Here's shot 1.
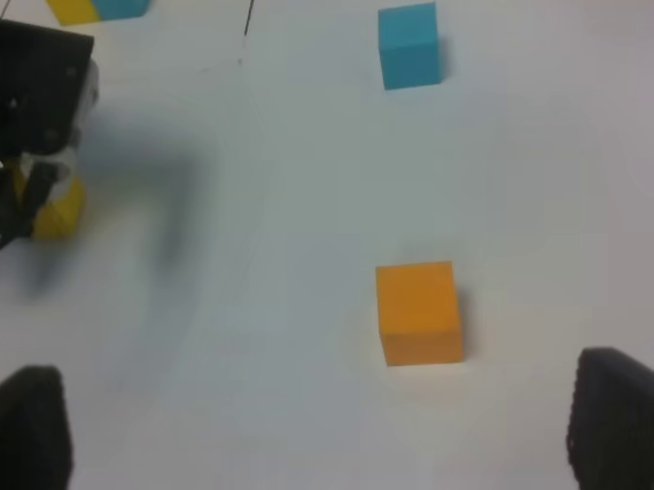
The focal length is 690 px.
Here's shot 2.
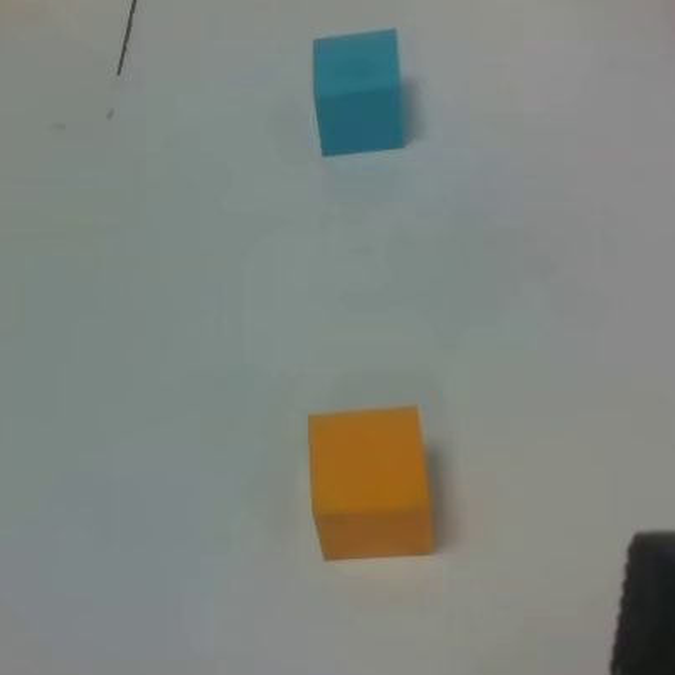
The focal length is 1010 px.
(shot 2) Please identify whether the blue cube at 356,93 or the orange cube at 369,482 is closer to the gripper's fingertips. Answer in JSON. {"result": "orange cube"}
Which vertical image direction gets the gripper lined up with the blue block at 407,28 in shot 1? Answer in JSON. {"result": "up"}
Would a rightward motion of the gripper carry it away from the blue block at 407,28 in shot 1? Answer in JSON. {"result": false}
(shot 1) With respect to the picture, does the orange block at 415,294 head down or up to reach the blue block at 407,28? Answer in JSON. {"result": "up"}
